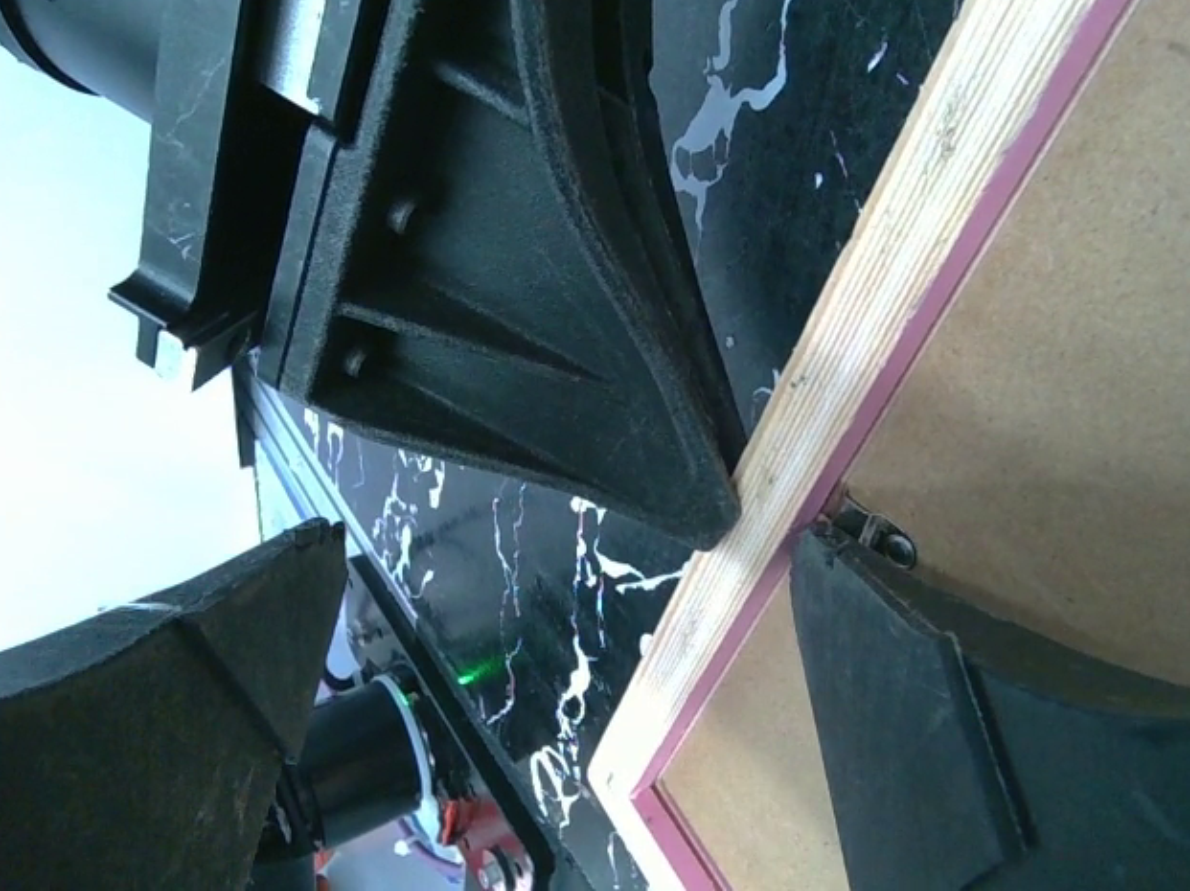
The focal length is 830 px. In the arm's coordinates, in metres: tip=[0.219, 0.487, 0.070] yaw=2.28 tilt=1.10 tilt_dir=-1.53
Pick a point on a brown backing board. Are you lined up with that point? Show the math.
Brown backing board: pixel (1137, 460)
Going straight down, the gripper lands at: (720, 496)
Offset right in the picture ≈ 0.074 m
Offset up in the picture ≈ 0.026 m
Picture right, in the arm's axes = (cos(yaw), sin(yaw)) = (cos(2.28), sin(2.28)) = (-0.651, 0.759)
Picture up, in the arm's axes = (-sin(yaw), cos(yaw)) = (-0.759, -0.651)
Move = offset right × picture right + offset up × picture up = 0.074 × (-0.651, 0.759) + 0.026 × (-0.759, -0.651) = (-0.068, 0.039) m
Target = tip + move = (0.219, 0.487) + (-0.068, 0.039) = (0.151, 0.526) m
Length of the move = √((-0.068)² + 0.039²) = 0.078 m
Lined up (within 0.02 m)? 0.078 ≥ 0.02, so no
